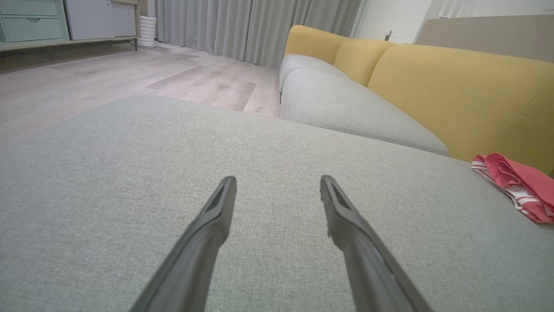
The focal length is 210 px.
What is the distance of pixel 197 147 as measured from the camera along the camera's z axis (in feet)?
0.969

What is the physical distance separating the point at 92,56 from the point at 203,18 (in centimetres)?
191.0

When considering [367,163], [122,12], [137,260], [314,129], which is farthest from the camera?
[122,12]

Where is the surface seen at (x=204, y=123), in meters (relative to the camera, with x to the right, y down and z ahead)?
(-0.126, -0.072, 0.366)

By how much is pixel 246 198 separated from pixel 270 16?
12.203ft

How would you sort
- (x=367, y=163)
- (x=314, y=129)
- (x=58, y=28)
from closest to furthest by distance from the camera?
1. (x=367, y=163)
2. (x=314, y=129)
3. (x=58, y=28)

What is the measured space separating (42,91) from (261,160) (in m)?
1.603

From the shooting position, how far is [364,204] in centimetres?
26.2

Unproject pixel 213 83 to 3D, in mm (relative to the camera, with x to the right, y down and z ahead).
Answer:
(-592, -761, 1955)

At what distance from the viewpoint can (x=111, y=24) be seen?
76.05 inches

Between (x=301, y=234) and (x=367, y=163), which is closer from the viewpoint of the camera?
(x=301, y=234)

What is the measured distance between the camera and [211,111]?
436 millimetres

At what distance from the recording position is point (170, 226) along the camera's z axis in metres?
0.189

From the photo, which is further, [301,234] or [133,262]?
[301,234]

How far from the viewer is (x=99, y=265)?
15.4cm

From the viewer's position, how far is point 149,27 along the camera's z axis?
261.4cm

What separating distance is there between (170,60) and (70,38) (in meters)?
0.944

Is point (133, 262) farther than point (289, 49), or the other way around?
point (289, 49)

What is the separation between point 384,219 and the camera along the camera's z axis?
248 millimetres

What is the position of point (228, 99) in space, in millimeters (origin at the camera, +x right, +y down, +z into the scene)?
(-384, -524, 1668)

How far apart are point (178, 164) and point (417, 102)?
3.731 ft

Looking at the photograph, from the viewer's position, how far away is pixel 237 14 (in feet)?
10.339

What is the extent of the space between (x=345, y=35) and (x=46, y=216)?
3937mm
